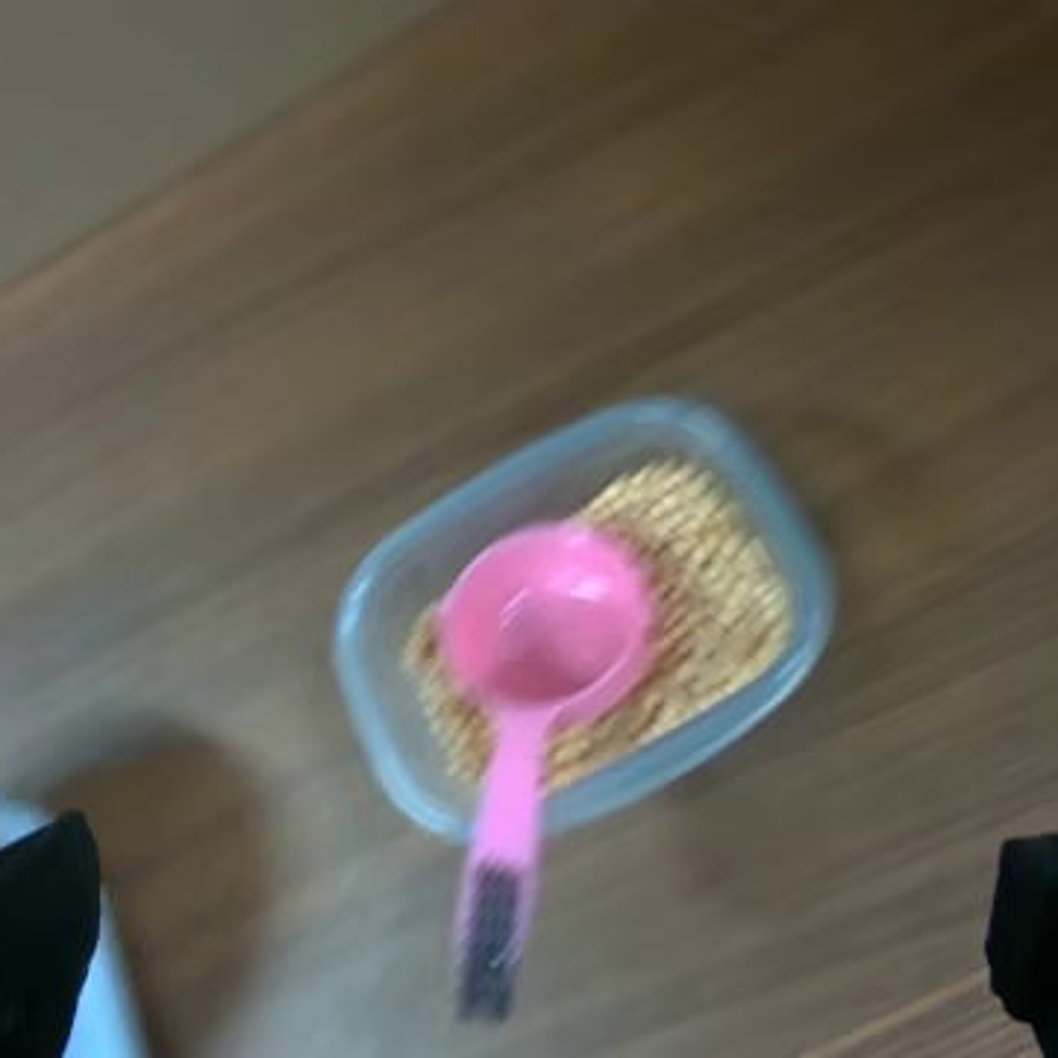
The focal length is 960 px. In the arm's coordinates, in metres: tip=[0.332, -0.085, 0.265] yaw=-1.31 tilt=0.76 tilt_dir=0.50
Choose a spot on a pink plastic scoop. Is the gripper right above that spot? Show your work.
Pink plastic scoop: pixel (548, 606)
Spot straight below the gripper: (731, 845)
Gap right in the image ~ -0.062 m
Gap up in the image ~ 0.086 m
Image right, in the arm's axes = (cos(yaw), sin(yaw)) = (cos(-1.31), sin(-1.31)) = (0.258, -0.966)
Image up, in the arm's axes = (-sin(yaw), cos(yaw)) = (0.966, 0.258)
Move = gap right * image right + gap up * image up = -0.062 * (0.258, -0.966) + 0.086 * (0.966, 0.258) = (0.067, 0.082) m
New position = tip + move = (0.332, -0.085) + (0.067, 0.082) = (0.399, -0.003) m
Distance to move = sqrt(0.067**2 + 0.082**2) = 0.106 m
Lined up (within 0.02 m)? 0.106 >= 0.02, so no
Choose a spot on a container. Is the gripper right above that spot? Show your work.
Container: pixel (542, 486)
Spot straight below the gripper: (731, 845)
Gap right in the image ~ -0.057 m
Gap up in the image ~ 0.123 m
Image right, in the arm's axes = (cos(yaw), sin(yaw)) = (cos(-1.31), sin(-1.31)) = (0.258, -0.966)
Image up, in the arm's axes = (-sin(yaw), cos(yaw)) = (0.966, 0.258)
Move = gap right * image right + gap up * image up = -0.057 * (0.258, -0.966) + 0.123 * (0.966, 0.258) = (0.104, 0.087) m
New position = tip + move = (0.332, -0.085) + (0.104, 0.087) = (0.436, 0.002) m
Distance to move = sqrt(0.104**2 + 0.087**2) = 0.136 m
Lined up (within 0.02 m)? 0.136 >= 0.02, so no
